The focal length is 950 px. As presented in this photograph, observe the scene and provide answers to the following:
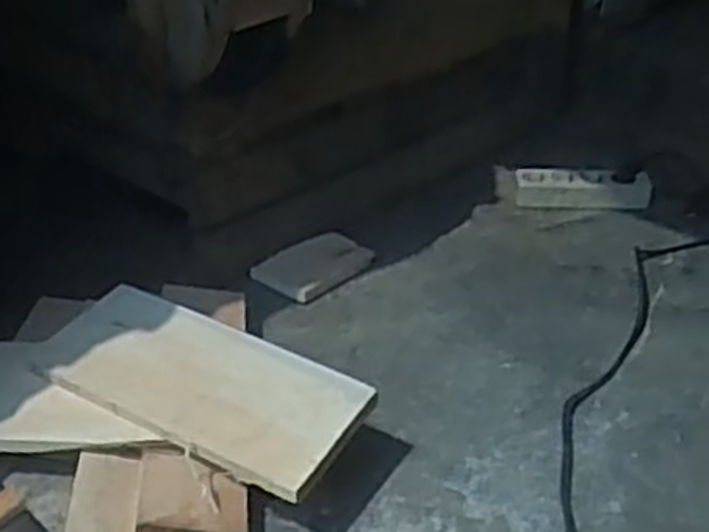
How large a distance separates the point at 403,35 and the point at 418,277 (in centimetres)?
32.4

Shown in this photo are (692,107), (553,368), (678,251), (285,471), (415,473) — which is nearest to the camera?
(285,471)

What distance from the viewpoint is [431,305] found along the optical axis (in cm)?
119.1

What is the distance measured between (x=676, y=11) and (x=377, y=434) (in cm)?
103.0

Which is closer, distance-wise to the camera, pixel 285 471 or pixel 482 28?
pixel 285 471

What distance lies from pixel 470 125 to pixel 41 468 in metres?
0.826

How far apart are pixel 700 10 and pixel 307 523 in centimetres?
117.6

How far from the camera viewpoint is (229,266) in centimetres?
119.5

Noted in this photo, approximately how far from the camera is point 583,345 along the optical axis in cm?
111.5

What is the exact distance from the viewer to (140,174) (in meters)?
1.236

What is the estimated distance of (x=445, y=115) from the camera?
1.413 metres

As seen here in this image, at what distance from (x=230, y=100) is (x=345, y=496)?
45.1cm

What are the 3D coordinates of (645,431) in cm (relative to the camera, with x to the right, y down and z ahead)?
(30.4, 17.3, 100.9)

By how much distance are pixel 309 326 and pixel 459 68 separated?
1.587ft

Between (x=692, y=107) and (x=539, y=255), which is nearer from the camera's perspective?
(x=539, y=255)

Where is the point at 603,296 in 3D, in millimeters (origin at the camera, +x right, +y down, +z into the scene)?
(311, 38, 1205)

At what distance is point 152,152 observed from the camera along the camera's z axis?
1.189 m

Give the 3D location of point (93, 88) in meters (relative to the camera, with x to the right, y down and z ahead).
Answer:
(-0.326, -0.222, 1.177)

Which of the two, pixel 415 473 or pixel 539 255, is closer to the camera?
pixel 415 473

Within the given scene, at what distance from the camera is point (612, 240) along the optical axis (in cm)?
133.3

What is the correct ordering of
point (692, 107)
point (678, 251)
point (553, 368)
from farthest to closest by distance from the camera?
1. point (692, 107)
2. point (678, 251)
3. point (553, 368)

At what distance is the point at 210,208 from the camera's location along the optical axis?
3.740ft

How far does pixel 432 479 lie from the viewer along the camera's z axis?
95.1 centimetres
